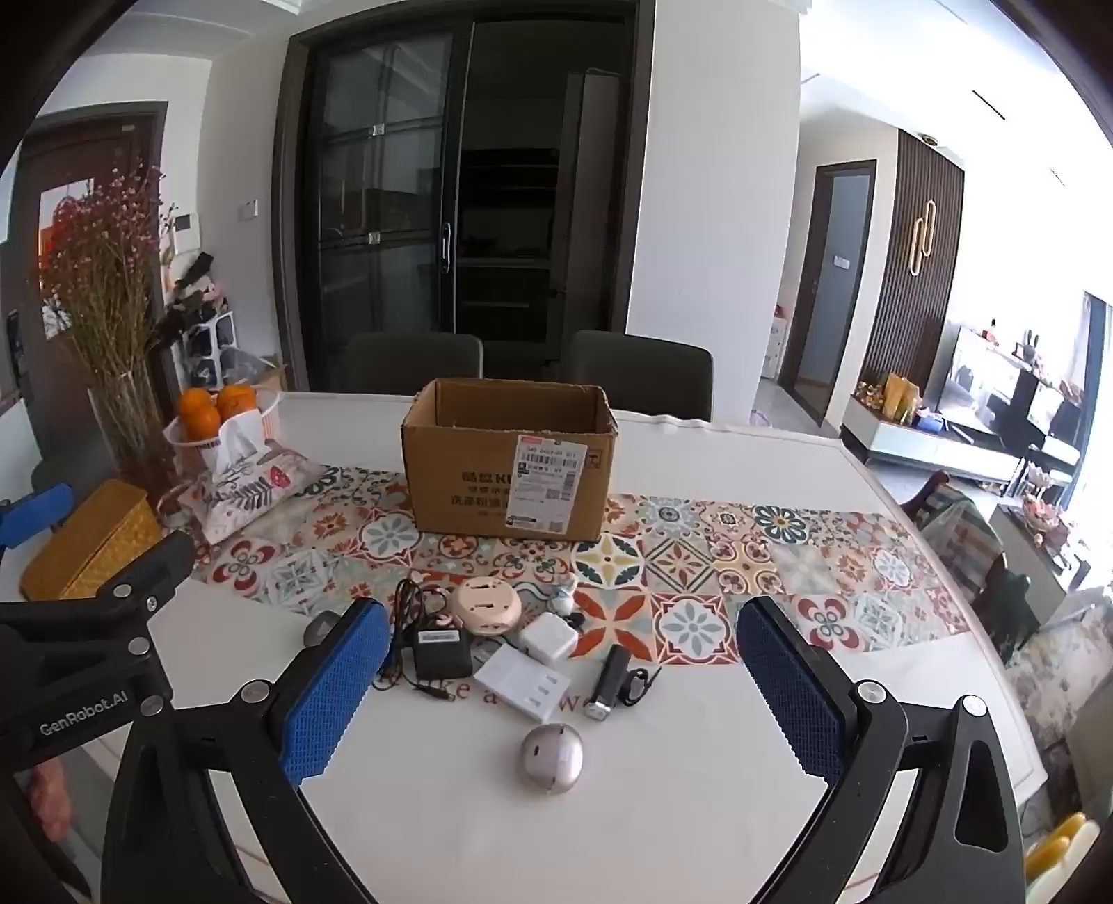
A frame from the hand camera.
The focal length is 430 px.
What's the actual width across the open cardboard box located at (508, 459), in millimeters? 234
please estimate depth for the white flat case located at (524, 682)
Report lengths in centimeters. 34.9
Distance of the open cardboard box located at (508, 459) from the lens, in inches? 18.2
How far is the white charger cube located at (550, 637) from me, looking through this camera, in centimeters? 38.1
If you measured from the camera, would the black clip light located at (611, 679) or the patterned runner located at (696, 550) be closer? black clip light
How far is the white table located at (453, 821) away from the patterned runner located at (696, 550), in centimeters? 42.7
